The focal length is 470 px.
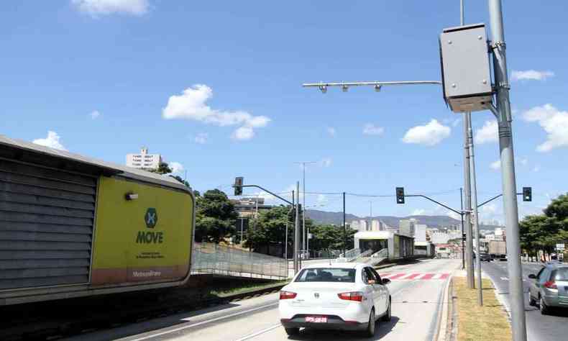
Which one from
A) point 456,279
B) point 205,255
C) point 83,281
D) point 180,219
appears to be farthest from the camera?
point 456,279

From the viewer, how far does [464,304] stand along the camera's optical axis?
14758mm

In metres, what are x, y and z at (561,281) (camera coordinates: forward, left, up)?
(12.77, -7.51, -3.01)

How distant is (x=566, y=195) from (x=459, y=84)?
8456 cm

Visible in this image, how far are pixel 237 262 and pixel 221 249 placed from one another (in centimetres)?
158

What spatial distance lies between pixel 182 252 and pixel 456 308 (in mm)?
9043

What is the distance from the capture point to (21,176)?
10227 mm

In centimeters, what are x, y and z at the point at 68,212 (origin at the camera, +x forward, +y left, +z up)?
(1138, 521, -102)

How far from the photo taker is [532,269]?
4378 cm

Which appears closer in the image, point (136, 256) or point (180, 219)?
point (136, 256)

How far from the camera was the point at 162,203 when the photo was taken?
1514 centimetres

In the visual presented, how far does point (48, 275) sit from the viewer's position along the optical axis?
10734 mm

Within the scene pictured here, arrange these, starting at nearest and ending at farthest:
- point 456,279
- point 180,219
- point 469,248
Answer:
point 180,219, point 469,248, point 456,279

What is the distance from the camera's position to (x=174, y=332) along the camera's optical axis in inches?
427

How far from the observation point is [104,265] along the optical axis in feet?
40.8

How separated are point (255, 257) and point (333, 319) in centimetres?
1849

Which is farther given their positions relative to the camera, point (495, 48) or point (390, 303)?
point (390, 303)

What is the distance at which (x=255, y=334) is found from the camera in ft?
33.7

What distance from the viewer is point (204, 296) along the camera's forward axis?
1839cm

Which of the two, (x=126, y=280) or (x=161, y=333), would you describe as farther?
(x=126, y=280)

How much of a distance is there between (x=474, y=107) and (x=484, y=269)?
142ft

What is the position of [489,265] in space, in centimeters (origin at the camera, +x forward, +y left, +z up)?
(5253, -2298, -1063)

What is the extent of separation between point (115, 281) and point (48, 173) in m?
3.64
